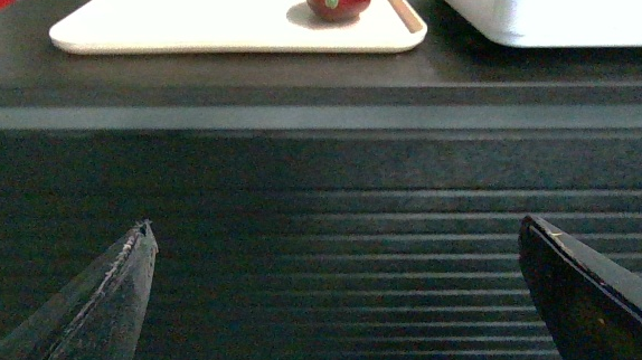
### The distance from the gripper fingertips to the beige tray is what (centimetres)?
About 38.3 centimetres.

